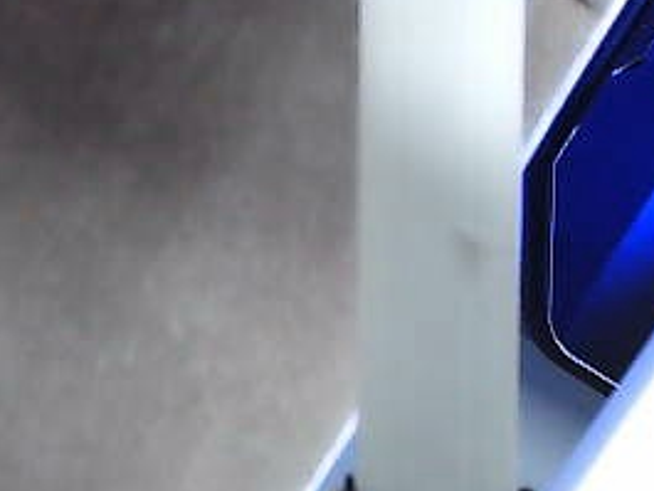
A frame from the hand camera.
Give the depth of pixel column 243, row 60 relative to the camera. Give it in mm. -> Around 231 millimeters.
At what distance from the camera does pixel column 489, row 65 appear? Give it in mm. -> Around 113 millimeters.
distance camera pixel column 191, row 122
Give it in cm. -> Around 23.4 centimeters.
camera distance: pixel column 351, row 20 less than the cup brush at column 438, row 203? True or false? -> False.
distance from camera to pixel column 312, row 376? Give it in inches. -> Around 9.4 inches.
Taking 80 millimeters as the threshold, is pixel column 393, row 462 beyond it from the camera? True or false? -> True.
